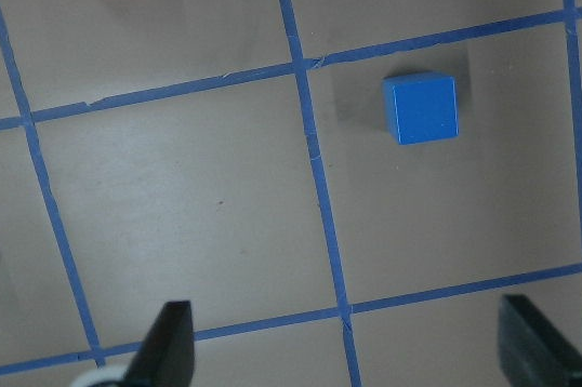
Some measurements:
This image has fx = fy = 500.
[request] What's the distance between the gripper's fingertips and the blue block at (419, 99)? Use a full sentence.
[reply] The blue block at (419, 99) is located 10.0in from the end effector's fingertips.
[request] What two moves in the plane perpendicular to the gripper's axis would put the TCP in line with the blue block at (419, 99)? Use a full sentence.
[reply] To center the blue block at (419, 99) on the tool axis, the gripper moves 3.0in right and 2.1in up.
